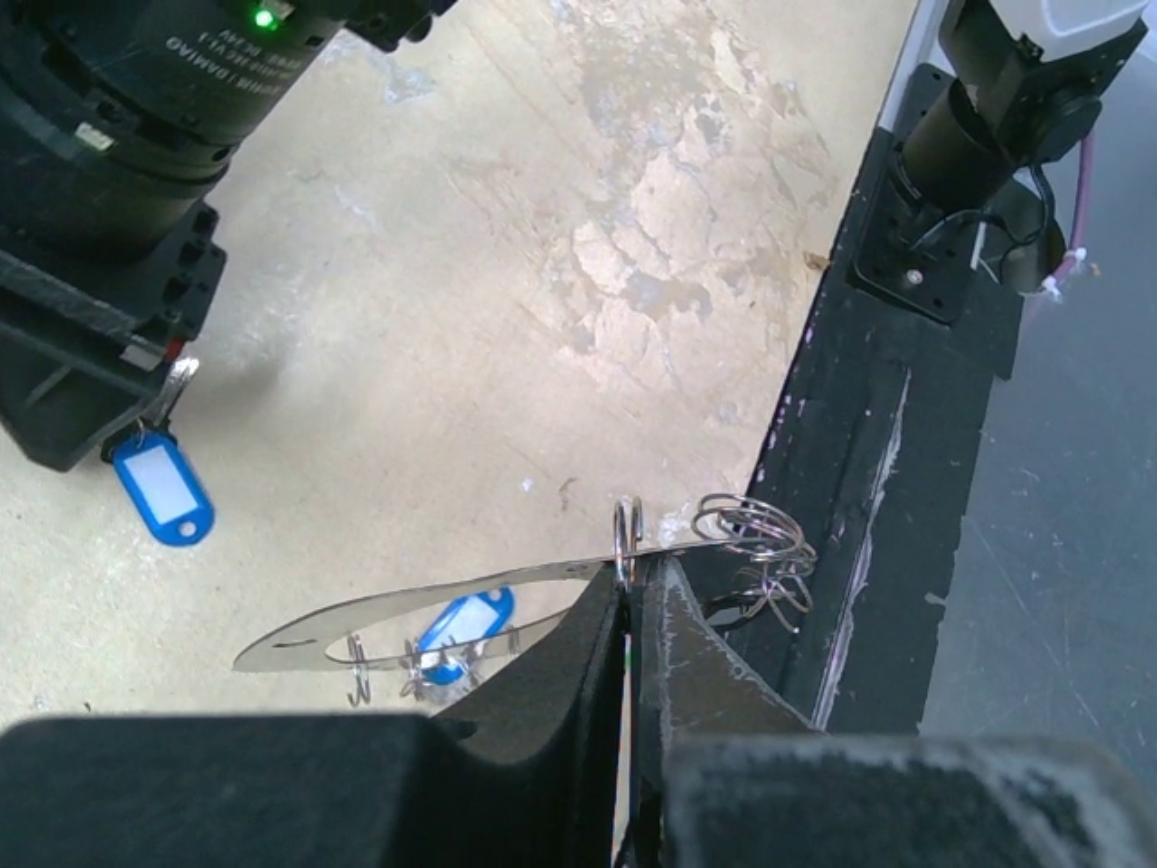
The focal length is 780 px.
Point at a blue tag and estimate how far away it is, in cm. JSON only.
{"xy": [152, 469], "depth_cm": 30.3}
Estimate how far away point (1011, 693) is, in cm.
38.0
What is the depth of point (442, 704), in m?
0.307
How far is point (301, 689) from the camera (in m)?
0.295
